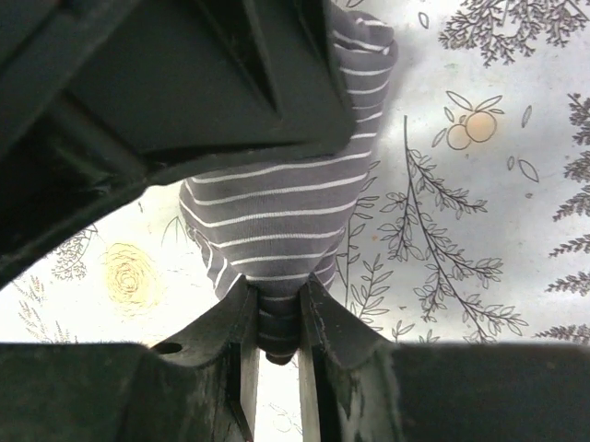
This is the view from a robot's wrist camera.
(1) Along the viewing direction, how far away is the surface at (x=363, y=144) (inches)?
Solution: 4.9
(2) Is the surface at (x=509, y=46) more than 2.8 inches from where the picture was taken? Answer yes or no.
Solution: yes
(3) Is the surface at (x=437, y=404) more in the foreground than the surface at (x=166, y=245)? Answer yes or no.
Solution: yes
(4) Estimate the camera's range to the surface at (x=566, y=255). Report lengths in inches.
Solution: 5.5
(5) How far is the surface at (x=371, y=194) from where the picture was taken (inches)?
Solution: 6.0
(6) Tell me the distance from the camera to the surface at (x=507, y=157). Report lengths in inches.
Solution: 5.4
